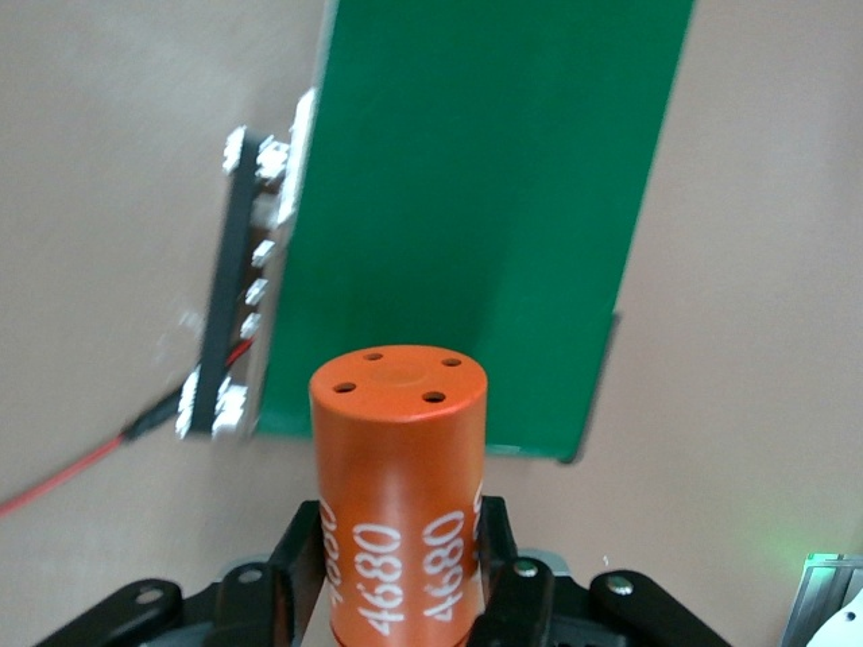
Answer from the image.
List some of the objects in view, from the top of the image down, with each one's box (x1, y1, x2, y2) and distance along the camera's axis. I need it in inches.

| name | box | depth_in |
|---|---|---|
| green rectangular board | [258, 0, 692, 460] | 8.4 |
| red wire | [0, 437, 123, 518] | 9.9 |

